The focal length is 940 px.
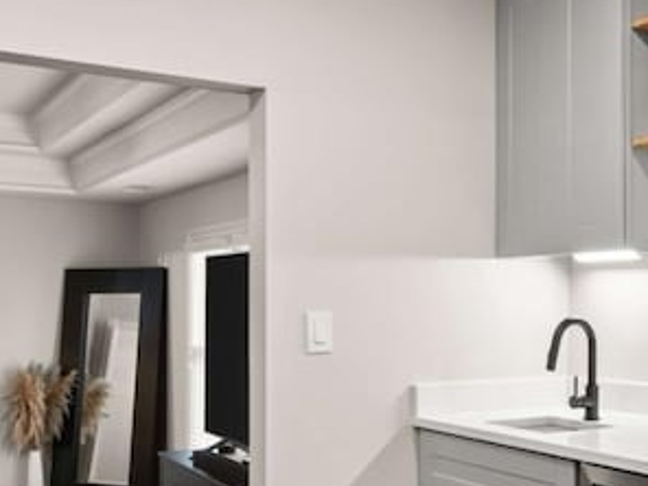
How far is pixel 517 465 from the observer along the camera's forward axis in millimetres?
2516

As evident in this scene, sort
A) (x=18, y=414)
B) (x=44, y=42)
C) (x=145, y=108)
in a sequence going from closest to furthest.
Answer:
(x=44, y=42), (x=145, y=108), (x=18, y=414)

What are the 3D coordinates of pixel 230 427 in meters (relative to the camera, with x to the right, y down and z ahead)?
(-0.38, 0.76, 3.93)

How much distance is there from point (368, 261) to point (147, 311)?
13.6 ft

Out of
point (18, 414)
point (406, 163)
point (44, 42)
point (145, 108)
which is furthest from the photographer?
point (18, 414)

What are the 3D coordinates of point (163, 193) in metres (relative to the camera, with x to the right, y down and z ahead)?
(-1.10, -0.33, 6.88)

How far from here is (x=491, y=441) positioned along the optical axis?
263 centimetres

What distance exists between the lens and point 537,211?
10.0ft

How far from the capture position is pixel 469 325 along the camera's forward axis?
3.16 m

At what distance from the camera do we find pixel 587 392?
2.87m

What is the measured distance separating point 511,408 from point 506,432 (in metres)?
0.56

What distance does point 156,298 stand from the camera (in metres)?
6.89

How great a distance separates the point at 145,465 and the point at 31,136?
2.33m

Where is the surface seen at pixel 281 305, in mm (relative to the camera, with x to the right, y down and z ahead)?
(-122, 188, 2859)

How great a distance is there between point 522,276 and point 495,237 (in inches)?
6.8

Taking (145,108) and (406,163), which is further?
(145,108)

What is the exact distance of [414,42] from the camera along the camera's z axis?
3.14m

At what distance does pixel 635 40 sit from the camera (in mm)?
2766

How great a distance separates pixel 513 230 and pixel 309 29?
923mm

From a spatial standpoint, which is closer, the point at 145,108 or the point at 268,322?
the point at 268,322

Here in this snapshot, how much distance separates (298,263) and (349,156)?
0.38 metres

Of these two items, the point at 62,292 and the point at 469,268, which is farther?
the point at 62,292

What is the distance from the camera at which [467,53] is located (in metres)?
3.24
